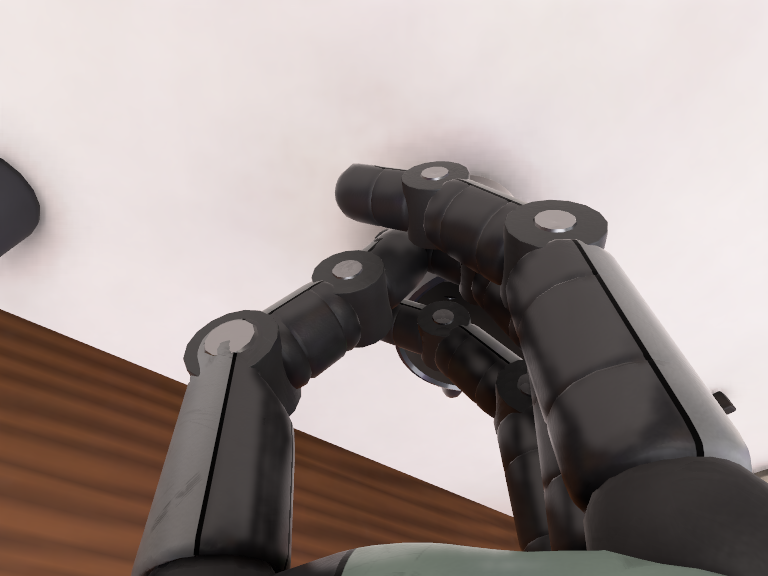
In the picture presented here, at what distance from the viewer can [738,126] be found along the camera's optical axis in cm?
24.6

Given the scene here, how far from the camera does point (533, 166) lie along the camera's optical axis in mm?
261

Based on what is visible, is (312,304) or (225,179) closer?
(312,304)

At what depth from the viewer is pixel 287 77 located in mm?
230

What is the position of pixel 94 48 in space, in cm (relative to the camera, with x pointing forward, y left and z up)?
(22.2, 15.2, 12.6)

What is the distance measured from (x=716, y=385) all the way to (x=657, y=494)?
458 millimetres

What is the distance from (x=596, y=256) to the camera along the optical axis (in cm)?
6.7

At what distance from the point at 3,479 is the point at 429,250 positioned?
1.695 feet

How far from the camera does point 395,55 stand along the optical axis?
8.79 inches

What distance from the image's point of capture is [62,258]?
0.999 feet

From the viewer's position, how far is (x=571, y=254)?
6.6cm

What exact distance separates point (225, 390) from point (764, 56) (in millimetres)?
306

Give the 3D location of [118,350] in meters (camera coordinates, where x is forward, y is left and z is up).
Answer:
(0.364, 0.229, -0.054)

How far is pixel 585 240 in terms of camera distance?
70 mm

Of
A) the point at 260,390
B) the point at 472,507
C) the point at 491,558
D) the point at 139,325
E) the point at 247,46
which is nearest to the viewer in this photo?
the point at 491,558

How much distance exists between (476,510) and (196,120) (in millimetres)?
800

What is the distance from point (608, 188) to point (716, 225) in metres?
0.086

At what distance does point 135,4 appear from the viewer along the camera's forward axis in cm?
21.0

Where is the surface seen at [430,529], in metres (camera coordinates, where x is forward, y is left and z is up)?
(0.695, -0.076, -0.397)

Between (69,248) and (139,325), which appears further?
(139,325)

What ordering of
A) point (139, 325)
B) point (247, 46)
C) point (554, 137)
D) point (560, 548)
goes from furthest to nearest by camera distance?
point (139, 325) → point (554, 137) → point (247, 46) → point (560, 548)

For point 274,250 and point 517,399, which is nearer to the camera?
point 517,399

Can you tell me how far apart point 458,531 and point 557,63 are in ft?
2.428
